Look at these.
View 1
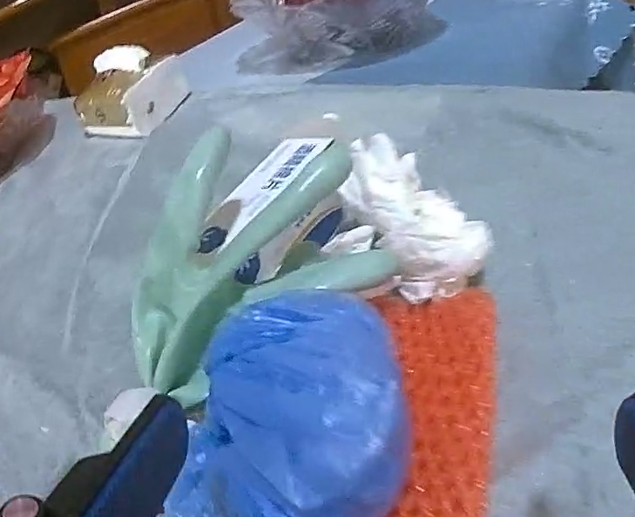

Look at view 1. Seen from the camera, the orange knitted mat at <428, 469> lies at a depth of 16.0 centimeters.
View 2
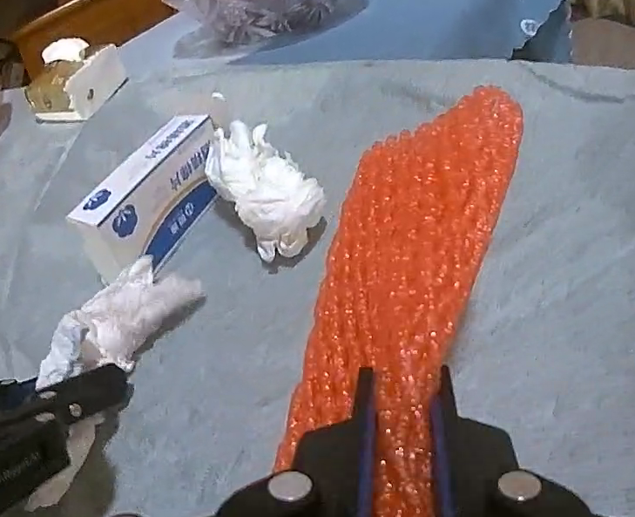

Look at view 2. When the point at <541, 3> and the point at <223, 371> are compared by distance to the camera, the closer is the point at <223, 371>.
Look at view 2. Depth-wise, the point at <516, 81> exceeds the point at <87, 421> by 12.7 centimeters.
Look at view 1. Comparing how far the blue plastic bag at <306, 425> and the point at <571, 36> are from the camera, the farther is the point at <571, 36>.
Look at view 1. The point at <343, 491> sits 13.1 centimeters from the camera.
